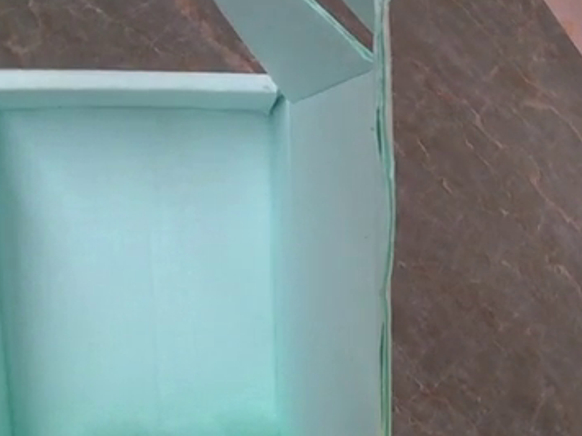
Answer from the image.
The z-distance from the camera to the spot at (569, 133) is 46.3 cm.
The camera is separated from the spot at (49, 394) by 23.0 cm.
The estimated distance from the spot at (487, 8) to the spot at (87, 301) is 41.1 cm.
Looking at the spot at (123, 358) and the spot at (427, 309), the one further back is the spot at (427, 309).
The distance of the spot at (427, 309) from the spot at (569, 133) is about 20.6 cm.
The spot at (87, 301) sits 22.3 cm from the camera.
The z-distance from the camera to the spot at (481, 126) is 44.0 cm.
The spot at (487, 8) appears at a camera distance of 50.4 cm.
